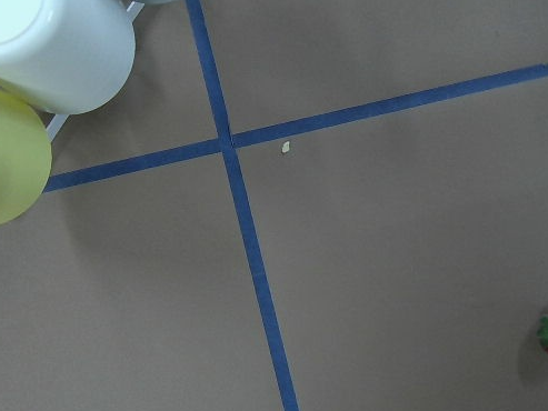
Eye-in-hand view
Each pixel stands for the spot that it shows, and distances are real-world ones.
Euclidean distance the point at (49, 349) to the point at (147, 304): 7.1 centimeters
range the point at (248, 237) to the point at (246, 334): 6.7 centimeters
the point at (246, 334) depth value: 35.2 centimeters
